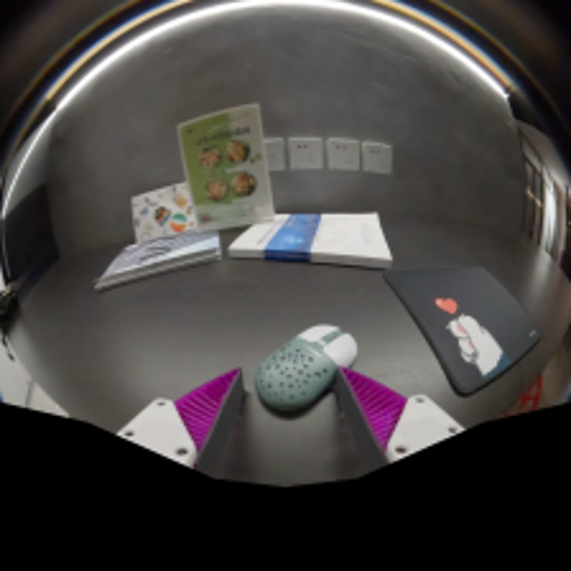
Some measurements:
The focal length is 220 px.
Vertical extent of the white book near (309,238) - 3.5 cm.
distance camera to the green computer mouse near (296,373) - 15.9 cm.
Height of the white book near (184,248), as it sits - 2.4 cm.
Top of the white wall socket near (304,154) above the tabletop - 22.8 cm.
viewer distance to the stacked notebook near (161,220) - 55.3 cm.
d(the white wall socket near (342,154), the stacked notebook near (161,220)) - 53.8 cm.
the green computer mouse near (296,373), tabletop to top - 4.0 cm.
